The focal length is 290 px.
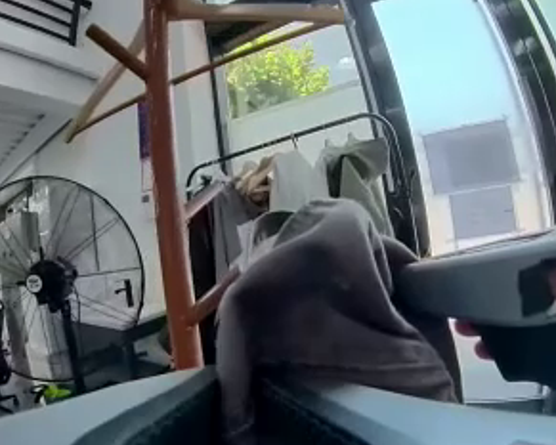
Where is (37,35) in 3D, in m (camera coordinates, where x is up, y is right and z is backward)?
(1.404, -1.690, -1.450)

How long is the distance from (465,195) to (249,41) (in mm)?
1573

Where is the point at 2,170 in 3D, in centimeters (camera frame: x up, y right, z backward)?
(72.0, -355.4, -275.1)

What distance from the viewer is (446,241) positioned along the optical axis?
4.286 feet

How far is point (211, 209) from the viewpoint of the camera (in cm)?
115.8

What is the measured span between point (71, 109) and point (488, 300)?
2.673 m

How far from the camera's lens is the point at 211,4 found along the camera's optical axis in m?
0.311

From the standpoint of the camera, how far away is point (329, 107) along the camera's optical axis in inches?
60.25

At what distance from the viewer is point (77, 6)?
1.996m

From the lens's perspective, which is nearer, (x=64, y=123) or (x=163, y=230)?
(x=163, y=230)

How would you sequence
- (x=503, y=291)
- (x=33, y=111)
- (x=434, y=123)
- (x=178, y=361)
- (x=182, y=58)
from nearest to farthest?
1. (x=503, y=291)
2. (x=178, y=361)
3. (x=434, y=123)
4. (x=182, y=58)
5. (x=33, y=111)

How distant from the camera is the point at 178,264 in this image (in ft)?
0.923

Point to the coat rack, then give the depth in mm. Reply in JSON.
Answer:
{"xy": [159, 144], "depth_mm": 287}

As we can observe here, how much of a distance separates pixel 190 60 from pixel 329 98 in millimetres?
874

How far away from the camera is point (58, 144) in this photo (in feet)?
7.324

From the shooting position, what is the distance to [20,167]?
2654mm

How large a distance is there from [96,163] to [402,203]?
2058mm

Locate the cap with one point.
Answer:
(325, 298)

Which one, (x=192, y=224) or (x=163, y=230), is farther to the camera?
(x=192, y=224)
